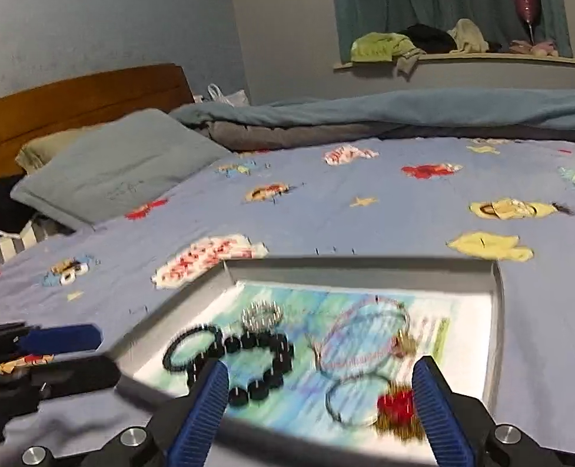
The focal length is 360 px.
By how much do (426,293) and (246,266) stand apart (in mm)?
196

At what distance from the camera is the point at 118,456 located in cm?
6.4

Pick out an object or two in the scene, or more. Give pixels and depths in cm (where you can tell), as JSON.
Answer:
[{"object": "red beaded charm", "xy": [396, 404], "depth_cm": 19.0}, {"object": "grey tray", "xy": [495, 337]}, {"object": "pearl ring clip", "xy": [261, 314]}]

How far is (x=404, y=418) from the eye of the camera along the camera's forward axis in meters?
0.179

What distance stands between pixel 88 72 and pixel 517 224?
1.713 m

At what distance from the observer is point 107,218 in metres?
0.814

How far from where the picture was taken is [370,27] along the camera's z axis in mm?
2194

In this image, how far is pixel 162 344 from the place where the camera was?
324mm

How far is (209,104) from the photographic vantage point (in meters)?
1.440

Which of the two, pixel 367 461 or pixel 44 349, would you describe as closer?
pixel 367 461

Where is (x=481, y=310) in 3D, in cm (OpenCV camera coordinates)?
(15.2, 5.8, 25.1)

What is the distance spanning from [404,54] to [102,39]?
166.1cm

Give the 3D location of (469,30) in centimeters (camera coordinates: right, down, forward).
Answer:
(117.1, -141.6, 193.5)

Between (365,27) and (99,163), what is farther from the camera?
(365,27)

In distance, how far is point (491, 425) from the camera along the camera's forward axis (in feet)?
0.225

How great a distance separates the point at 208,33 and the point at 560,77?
2.171 meters

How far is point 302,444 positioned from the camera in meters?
0.156

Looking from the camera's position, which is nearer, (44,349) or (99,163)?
(44,349)
